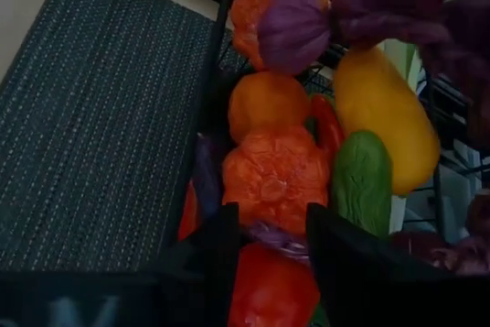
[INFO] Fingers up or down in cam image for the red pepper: down
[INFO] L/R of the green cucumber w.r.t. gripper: right
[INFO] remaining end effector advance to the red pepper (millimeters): 31
